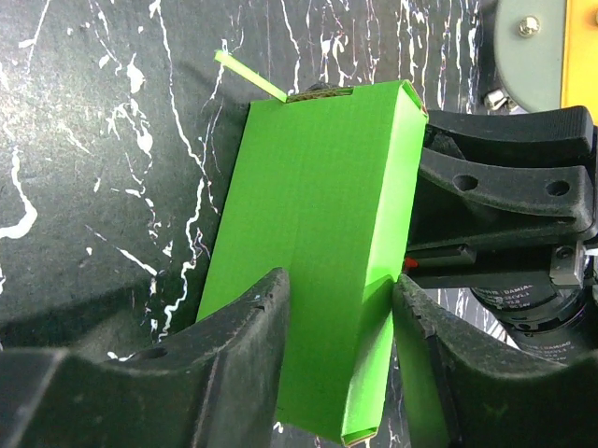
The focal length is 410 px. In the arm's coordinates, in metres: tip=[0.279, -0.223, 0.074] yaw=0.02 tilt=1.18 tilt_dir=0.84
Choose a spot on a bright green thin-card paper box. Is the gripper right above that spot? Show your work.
Bright green thin-card paper box: at (315, 219)
Going straight down, the gripper lands at: (220, 257)
Offset right in the picture: about -0.003 m
Offset up in the picture: about 0.020 m
Picture right, in the arm's axes = (cos(yaw), sin(yaw)) = (cos(0.02), sin(0.02)) = (1.000, 0.020)
Picture up, in the arm's axes = (-sin(yaw), cos(yaw)) = (-0.020, 1.000)
Move = offset right * picture right + offset up * picture up = -0.003 * (1.000, 0.020) + 0.020 * (-0.020, 1.000) = (-0.003, 0.020) m
New position = tip + move = (0.279, -0.223) + (-0.003, 0.020) = (0.276, -0.203) m
Length of the move = sqrt((-0.003)^2 + 0.020^2) = 0.02022 m
Lined up (within 0.02 m)? 0.02022 >= 0.02, so no
